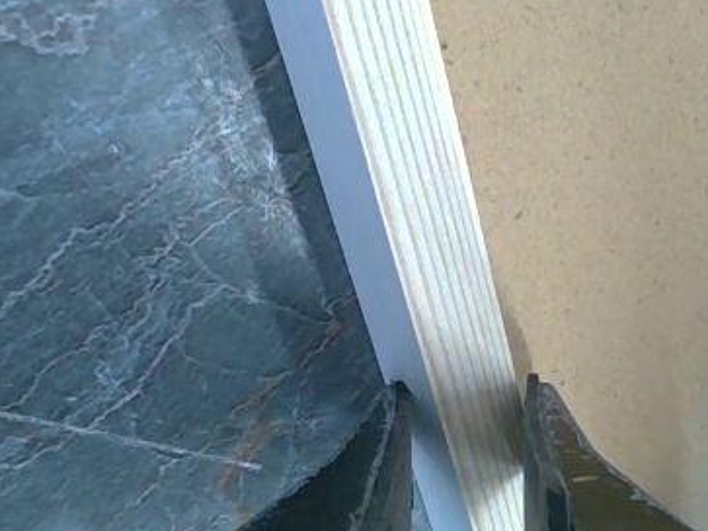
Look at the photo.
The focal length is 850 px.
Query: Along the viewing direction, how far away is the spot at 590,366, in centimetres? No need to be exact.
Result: 16 centimetres.
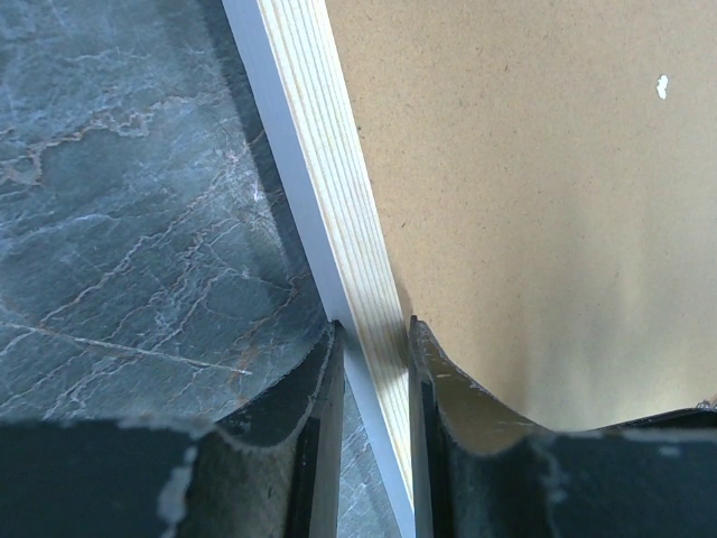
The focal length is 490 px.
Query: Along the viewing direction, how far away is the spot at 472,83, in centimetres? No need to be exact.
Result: 14 centimetres.
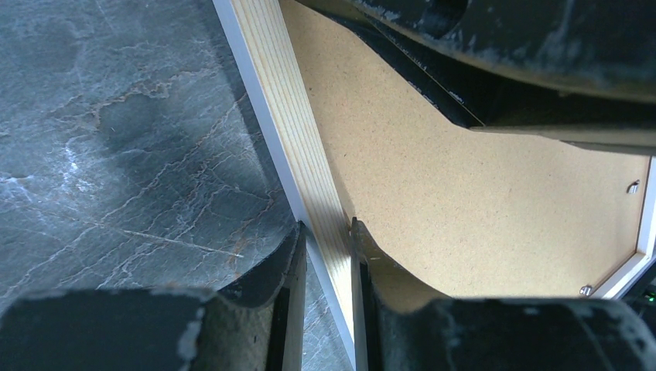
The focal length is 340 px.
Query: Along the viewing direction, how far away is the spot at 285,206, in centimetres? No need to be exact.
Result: 15 centimetres.
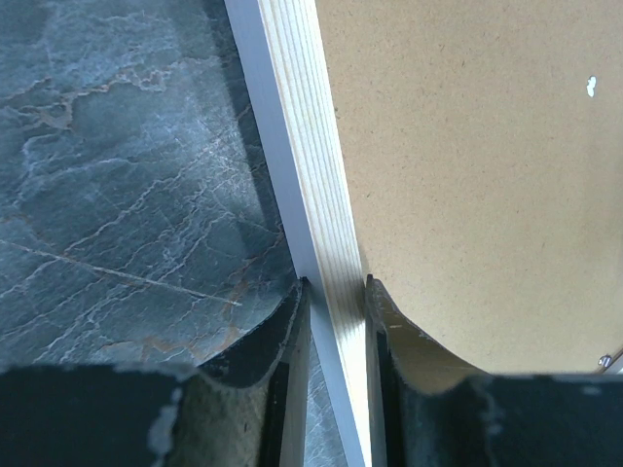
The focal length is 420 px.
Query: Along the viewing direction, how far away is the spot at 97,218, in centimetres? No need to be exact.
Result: 11 centimetres.
